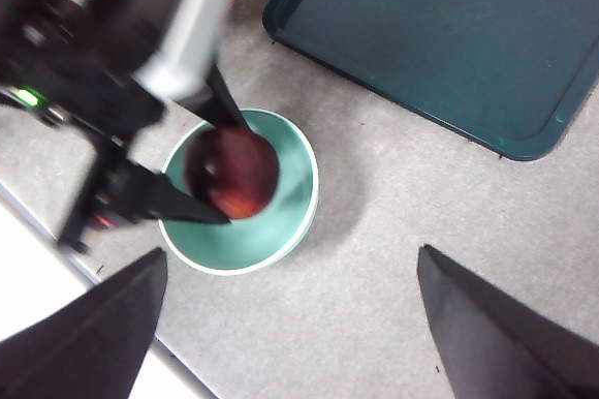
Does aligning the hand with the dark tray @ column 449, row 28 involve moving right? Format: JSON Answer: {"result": true}
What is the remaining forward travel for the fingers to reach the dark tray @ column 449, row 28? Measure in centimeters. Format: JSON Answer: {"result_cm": 28.2}
